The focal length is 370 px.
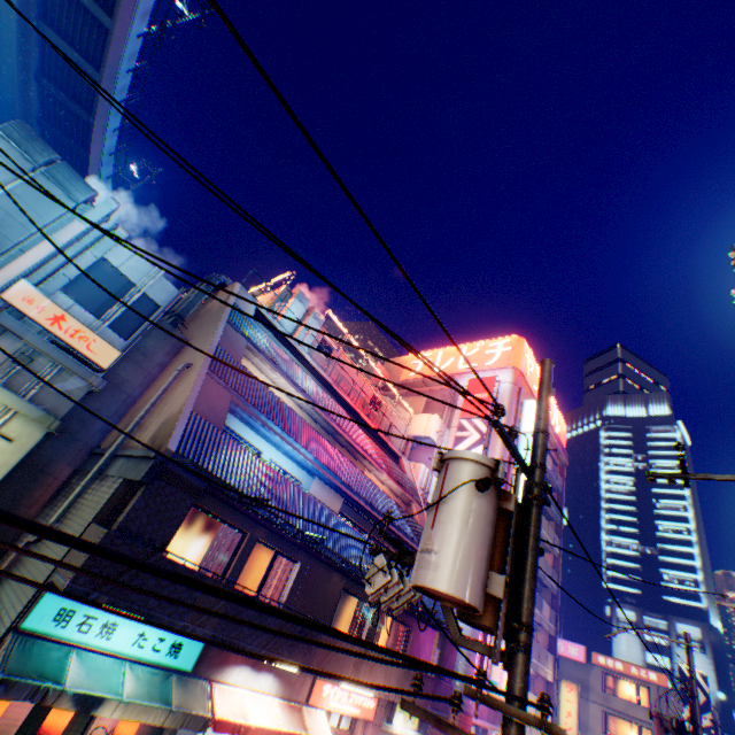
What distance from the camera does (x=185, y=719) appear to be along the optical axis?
29.4 feet

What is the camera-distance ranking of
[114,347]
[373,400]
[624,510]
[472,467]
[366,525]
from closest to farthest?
[472,467] < [114,347] < [366,525] < [373,400] < [624,510]

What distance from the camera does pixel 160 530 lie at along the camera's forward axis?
8.87m

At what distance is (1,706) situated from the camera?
284 inches

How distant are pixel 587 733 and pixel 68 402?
48.8 m

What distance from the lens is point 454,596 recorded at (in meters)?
3.98

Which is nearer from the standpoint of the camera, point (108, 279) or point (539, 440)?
point (539, 440)

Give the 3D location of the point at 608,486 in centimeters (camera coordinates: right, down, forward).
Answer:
(4656, 2300, 7112)

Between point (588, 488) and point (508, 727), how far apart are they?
83927mm

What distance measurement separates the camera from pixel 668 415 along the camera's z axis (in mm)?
73500

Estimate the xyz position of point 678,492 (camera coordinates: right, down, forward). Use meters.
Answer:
(54.47, 21.85, 64.44)

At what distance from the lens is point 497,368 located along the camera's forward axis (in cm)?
3400

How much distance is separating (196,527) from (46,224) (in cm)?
940

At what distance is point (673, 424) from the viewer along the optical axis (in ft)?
236

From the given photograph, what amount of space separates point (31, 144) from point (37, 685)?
12.6 metres

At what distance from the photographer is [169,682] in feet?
30.2

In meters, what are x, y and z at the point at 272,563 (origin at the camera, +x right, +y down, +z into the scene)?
(-3.24, 6.69, 12.56)

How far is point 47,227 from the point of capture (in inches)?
401

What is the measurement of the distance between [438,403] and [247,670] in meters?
27.1

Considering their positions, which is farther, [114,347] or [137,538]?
[114,347]

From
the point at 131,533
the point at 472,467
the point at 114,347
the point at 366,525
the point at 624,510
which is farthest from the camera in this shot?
the point at 624,510

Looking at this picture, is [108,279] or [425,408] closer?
[108,279]

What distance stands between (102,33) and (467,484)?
28641mm
